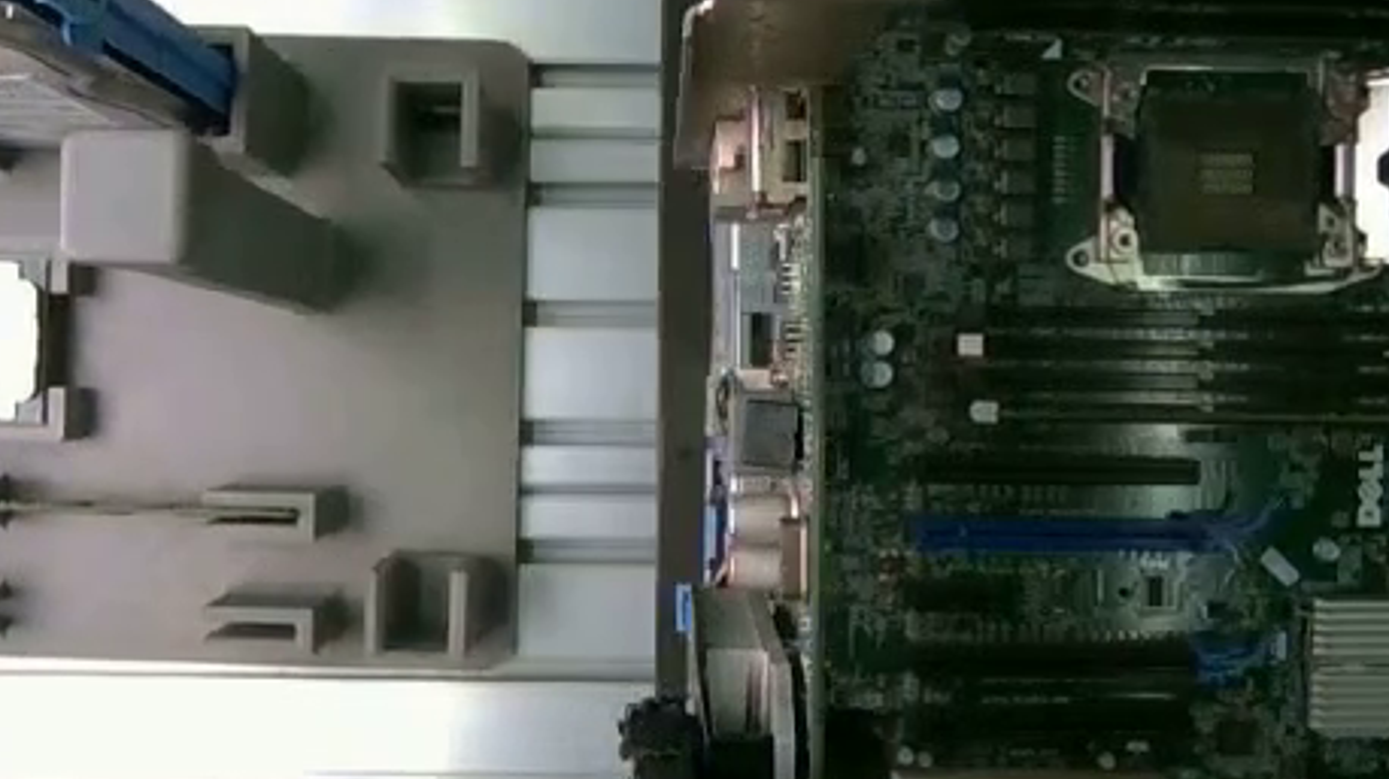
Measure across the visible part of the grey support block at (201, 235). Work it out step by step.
Actual size ≈ 2.9 cm
Edge pixels: (191, 282), (218, 158)
Size in the image = sqrt((218 - 191)^2 + (282 - 158)^2) = 127 px
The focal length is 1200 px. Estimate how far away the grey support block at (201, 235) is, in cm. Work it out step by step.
Depth = focal length * actual size / size in the image = 1200 * 2.9 / 127 = 27.4 cm
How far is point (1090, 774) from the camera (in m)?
0.375
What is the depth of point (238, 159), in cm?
36.5
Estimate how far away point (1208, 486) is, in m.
0.380
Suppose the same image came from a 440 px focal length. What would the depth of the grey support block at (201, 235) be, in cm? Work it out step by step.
Depth = focal length * actual size / size in the image = 440 * 2.9 / 127 = 10.0 cm
